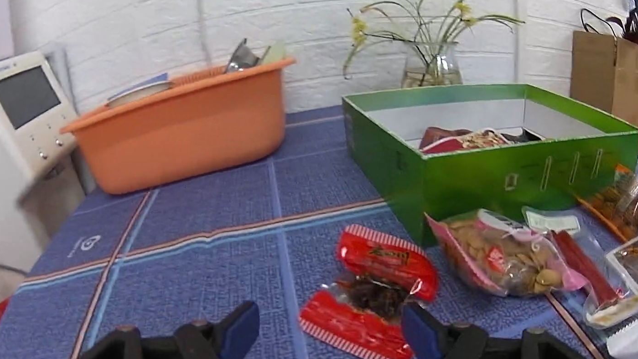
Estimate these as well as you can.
If the photo were rotated 90 degrees clockwise, which would be further right: the red snack packet @ (365, 250) or the plant @ (362, 34)? the plant
Moving straight from the camera at a steady speed, which of the red snack packet @ (365, 250) or the plant @ (362, 34) would be reached later? the plant
Which side of centre would the green box @ (544, 174) appear on in a copy of this photo wrongly mirrored left-to-right once, left or right? left
Moving the brown cardboard box @ (598, 81) which way, right or left, would make it more off-centre in the picture? right
